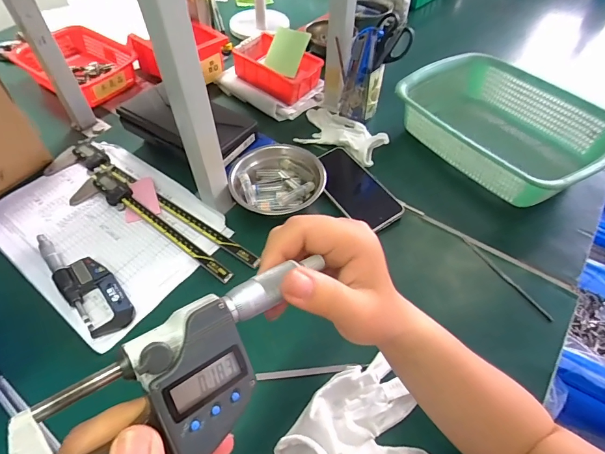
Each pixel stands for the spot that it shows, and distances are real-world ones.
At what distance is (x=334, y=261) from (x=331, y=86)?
493mm

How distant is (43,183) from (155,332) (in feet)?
1.756

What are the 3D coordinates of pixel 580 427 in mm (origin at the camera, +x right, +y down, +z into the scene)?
(635, 458, 860)

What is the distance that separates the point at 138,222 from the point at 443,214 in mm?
441

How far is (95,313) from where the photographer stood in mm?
439

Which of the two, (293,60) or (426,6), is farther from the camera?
(426,6)

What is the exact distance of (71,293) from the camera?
444mm

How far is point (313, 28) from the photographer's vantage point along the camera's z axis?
75.6 cm

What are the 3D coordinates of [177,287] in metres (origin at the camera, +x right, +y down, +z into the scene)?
(-0.155, 0.076, 0.470)

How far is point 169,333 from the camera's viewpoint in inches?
6.26

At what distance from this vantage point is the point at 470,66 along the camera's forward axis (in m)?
0.608

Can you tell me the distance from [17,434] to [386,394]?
31.8cm

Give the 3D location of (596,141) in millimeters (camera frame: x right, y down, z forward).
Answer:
(398, -116, 511)

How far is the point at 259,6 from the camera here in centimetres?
78.0

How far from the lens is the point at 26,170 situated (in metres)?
0.567

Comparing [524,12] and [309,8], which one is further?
[524,12]

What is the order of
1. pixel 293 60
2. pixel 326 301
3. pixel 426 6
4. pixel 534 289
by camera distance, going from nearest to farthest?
pixel 326 301 → pixel 534 289 → pixel 293 60 → pixel 426 6

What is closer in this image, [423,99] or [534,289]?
[534,289]

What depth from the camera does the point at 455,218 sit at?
55.3 cm

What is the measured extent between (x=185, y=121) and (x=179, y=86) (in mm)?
45

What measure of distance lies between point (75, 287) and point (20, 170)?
0.800 feet

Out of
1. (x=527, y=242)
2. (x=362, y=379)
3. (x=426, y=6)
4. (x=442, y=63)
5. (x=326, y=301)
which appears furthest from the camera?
(x=426, y=6)

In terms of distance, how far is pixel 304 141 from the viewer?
61.3 centimetres
